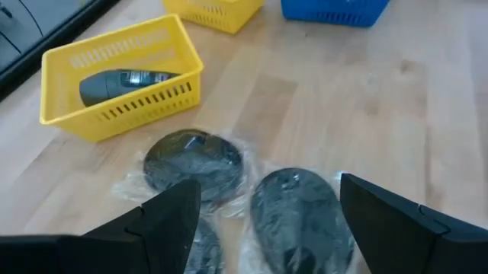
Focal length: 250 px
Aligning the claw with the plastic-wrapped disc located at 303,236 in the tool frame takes 3.7 centimetres to the right and 8.6 centimetres down.
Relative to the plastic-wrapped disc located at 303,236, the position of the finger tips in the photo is higher.
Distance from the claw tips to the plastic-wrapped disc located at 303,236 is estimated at 11.3 centimetres.
